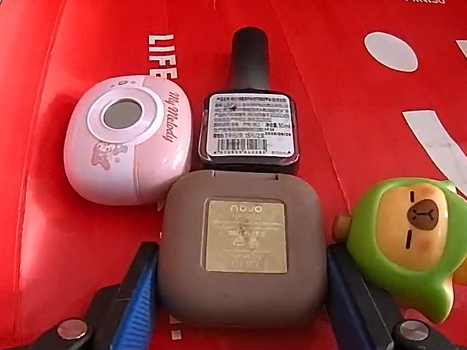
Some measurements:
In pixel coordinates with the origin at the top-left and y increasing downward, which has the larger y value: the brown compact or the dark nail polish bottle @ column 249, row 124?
The brown compact.
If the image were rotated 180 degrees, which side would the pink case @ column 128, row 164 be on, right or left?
Right.
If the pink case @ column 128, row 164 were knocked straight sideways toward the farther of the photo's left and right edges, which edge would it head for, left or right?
Right.
